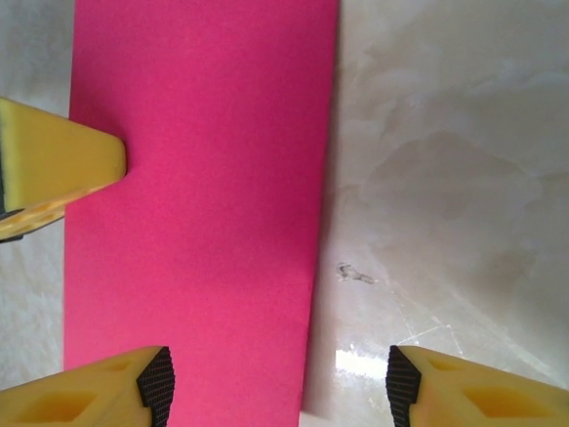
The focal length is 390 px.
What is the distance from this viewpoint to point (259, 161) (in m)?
0.139

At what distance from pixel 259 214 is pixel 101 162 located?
0.194ft

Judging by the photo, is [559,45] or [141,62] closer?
[559,45]

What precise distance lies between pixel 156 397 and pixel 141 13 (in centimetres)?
13.4

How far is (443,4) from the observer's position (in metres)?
0.110

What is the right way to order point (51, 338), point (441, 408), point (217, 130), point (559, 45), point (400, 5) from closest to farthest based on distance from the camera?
point (441, 408), point (559, 45), point (400, 5), point (217, 130), point (51, 338)

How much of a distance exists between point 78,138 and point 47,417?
3.62 inches

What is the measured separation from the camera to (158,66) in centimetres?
14.3

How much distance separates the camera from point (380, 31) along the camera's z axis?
0.399 feet

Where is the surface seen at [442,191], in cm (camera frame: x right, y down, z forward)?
(4.7, -0.7, 11.5)

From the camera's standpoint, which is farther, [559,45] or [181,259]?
[181,259]

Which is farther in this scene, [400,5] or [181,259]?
[181,259]

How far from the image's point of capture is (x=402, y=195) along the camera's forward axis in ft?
0.401

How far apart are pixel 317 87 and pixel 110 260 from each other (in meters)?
0.105

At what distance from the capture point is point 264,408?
0.151 m

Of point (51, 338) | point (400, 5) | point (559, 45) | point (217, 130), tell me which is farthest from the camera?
point (51, 338)

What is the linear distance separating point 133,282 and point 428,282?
0.111m

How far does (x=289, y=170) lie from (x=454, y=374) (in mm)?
85

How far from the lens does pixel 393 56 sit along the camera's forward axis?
0.392ft

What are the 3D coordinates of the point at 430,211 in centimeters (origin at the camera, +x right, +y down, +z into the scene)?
(4.5, -0.1, 11.8)

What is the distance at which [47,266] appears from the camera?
289 millimetres

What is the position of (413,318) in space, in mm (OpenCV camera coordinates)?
(42, 34, 124)

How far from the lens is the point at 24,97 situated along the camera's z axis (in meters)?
0.283
